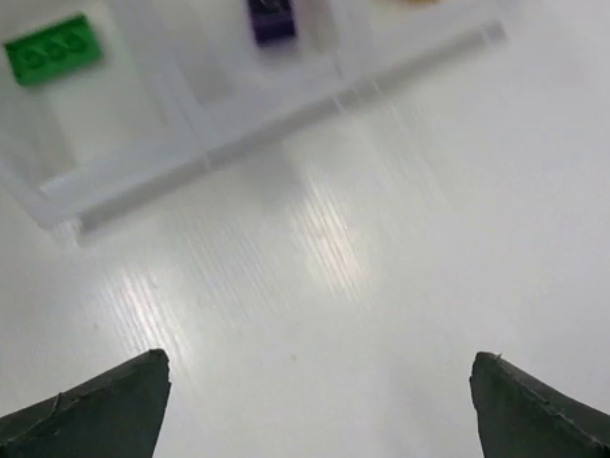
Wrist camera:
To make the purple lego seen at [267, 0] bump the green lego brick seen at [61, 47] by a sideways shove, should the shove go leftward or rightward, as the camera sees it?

leftward

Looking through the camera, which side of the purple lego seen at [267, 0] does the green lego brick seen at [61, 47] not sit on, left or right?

right

